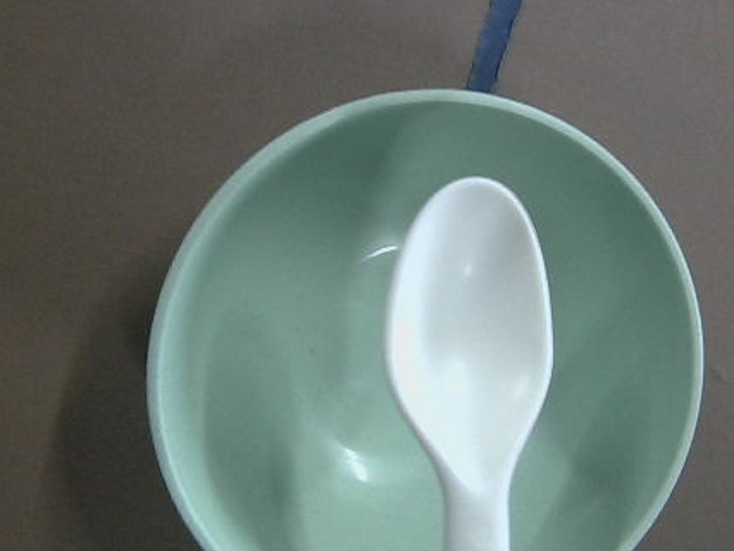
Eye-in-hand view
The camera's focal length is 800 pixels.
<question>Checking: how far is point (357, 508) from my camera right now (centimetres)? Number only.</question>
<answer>22.7</answer>
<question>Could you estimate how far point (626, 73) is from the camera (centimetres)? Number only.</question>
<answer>24.9</answer>
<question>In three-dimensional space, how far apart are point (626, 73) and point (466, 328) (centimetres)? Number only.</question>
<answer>12.8</answer>
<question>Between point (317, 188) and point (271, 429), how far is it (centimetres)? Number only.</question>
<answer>6.7</answer>
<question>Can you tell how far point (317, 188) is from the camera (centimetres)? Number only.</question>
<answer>21.4</answer>
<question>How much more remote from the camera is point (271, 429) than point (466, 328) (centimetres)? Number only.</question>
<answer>5.7</answer>
